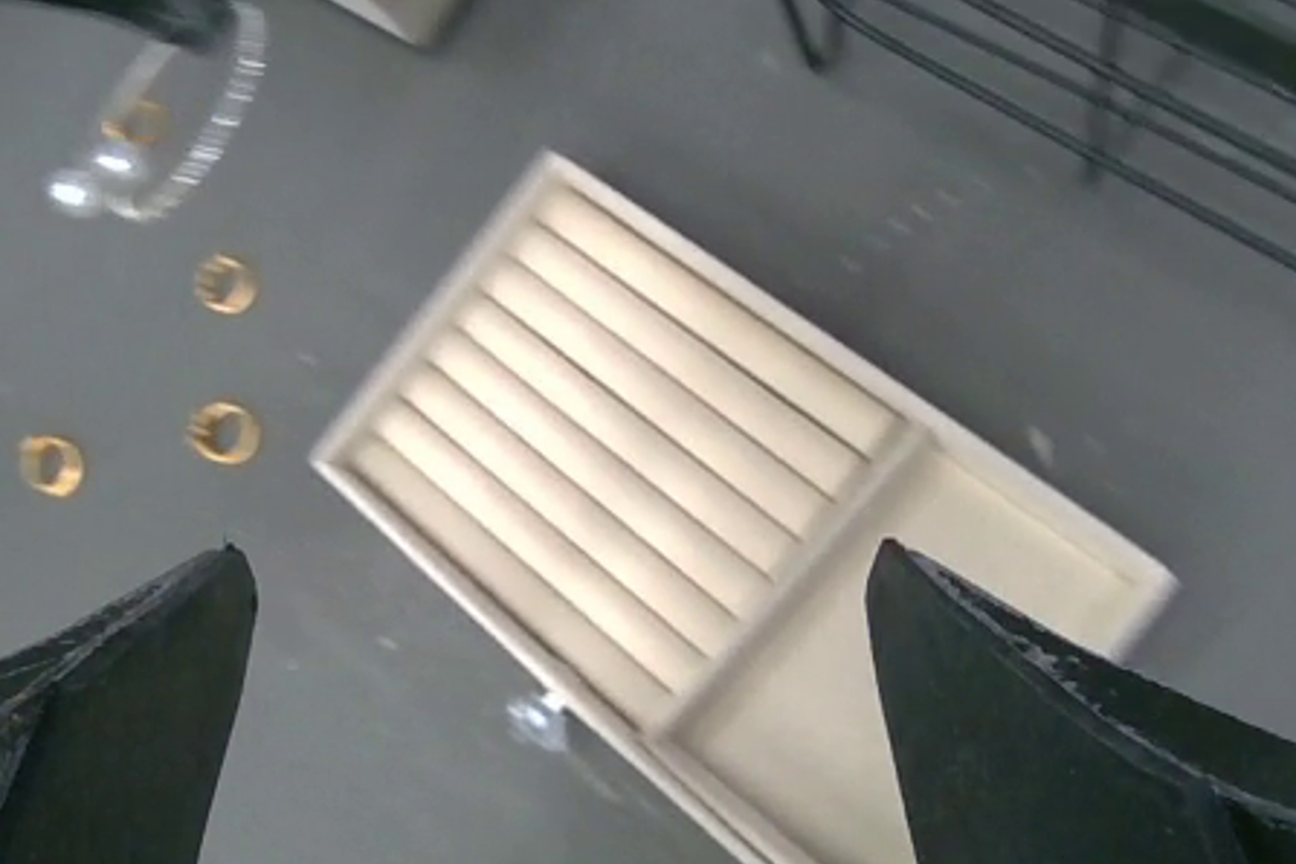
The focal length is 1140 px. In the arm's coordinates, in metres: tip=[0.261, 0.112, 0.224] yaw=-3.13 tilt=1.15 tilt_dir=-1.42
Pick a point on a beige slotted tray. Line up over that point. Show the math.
Beige slotted tray: pixel (650, 474)
Where the gripper would land: (769, 663)
Offset right in the image: about -0.034 m
Offset up in the image: about 0.058 m
Image right, in the arm's axes = (cos(yaw), sin(yaw)) = (cos(-3.13), sin(-3.13)) = (-1.000, -0.012)
Image up, in the arm's axes = (-sin(yaw), cos(yaw)) = (0.012, -1.000)
Move = offset right * image right + offset up * image up = -0.034 * (-1.000, -0.012) + 0.058 * (0.012, -1.000) = (0.035, -0.058) m
New position = tip + move = (0.261, 0.112) + (0.035, -0.058) = (0.296, 0.054) m
Length of the move = sqrt(0.035^2 + (-0.058)^2) = 0.068 m
Lined up before the move (within 0.02 m)? 0.068 >= 0.02, so no
